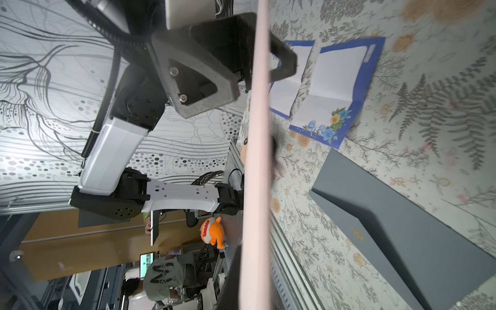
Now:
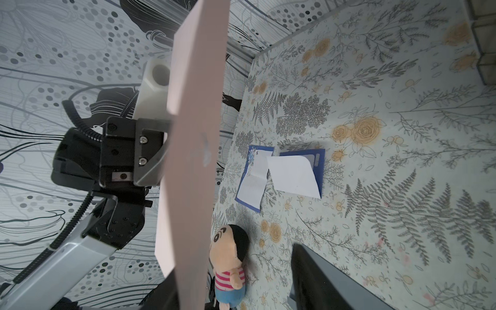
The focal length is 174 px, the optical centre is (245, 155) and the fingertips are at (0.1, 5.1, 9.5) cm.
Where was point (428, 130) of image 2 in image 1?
out of view
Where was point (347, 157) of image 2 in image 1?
[416, 44]
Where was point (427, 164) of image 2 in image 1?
out of view
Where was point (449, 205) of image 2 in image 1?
out of view
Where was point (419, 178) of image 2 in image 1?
out of view
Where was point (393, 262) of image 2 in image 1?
[433, 166]
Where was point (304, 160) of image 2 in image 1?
[353, 54]
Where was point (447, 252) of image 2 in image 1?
out of view
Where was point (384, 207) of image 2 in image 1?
[448, 108]
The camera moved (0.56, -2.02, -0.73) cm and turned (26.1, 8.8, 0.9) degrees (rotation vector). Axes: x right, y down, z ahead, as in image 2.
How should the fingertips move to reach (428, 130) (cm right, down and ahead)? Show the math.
In image 1: out of view, so can't triangulate
Depth by eye ≈ 21.6 cm
Right of the camera ≈ 22.8 cm
Down from the camera ≈ -2.8 cm
From the fingertips = (right, down, depth) - fingertips = (22.8, -2.8, 21.6) - (0.1, 5.1, 9.5) = (22.7, -7.9, 12.1) cm
Between the fingers? no
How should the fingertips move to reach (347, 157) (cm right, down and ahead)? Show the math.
In image 1: (416, 44)
Lens distortion: small, but non-square pixels can throw off triangulation
Depth by eye ≈ 29.4 cm
Right of the camera = (x - centre x) · depth / focal length = (347 - 245) · 29.4 / 174 = 17.2 cm
Down from the camera = (y - centre y) · depth / focal length = (157 - 155) · 29.4 / 174 = 0.3 cm
From the fingertips = (right, down, depth) - fingertips = (17.2, 0.3, 29.4) - (0.1, 5.1, 9.5) = (17.1, -4.8, 19.9) cm
Between the fingers? no
